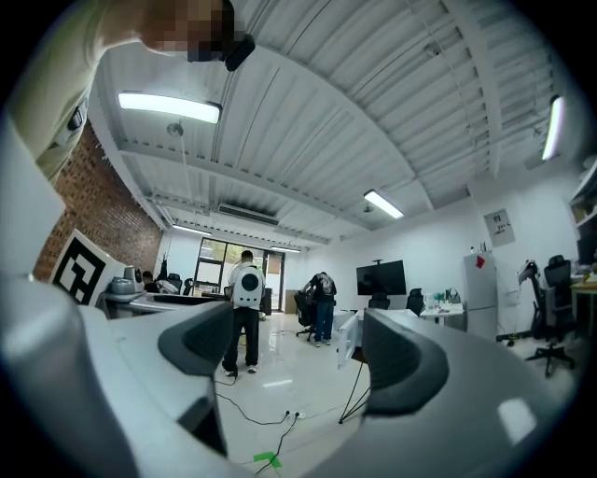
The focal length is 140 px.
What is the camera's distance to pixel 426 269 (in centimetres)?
225.5
